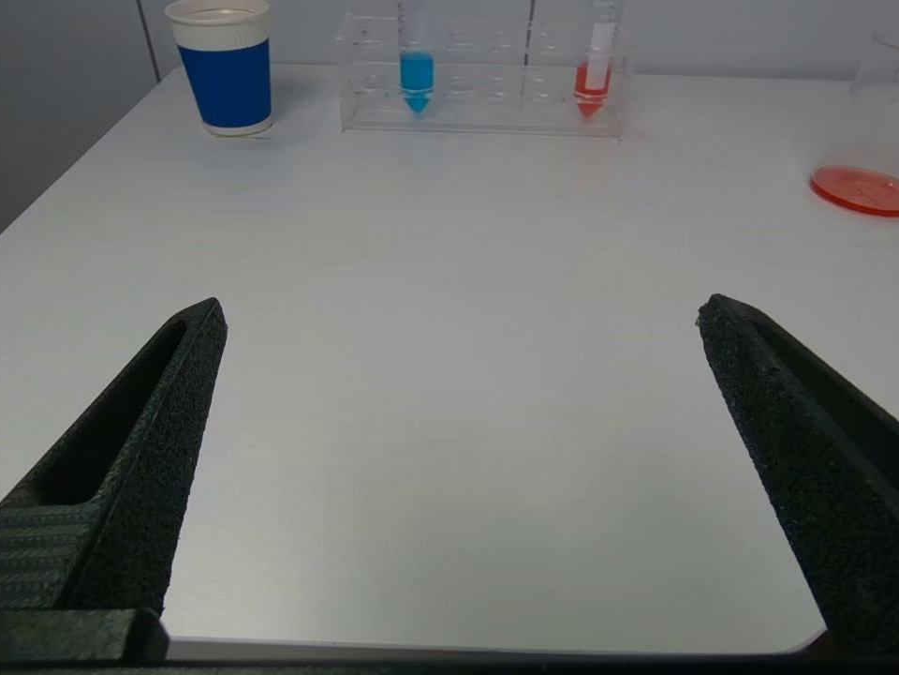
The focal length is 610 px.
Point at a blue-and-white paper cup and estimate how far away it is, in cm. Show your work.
Location: (229, 36)
Edge pixels: (186, 68), (269, 66)
Span in pixels = √((269 − 186)² + (68 − 66)²) = 83 px
Physical span ≈ 6.4 cm
Distance from the camera = focal length × physical span ÷ span in pixels = 610 × 6.4 ÷ 83 = 47.0 cm
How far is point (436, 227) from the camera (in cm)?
40.3
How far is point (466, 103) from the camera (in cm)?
52.4
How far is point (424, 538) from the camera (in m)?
0.234
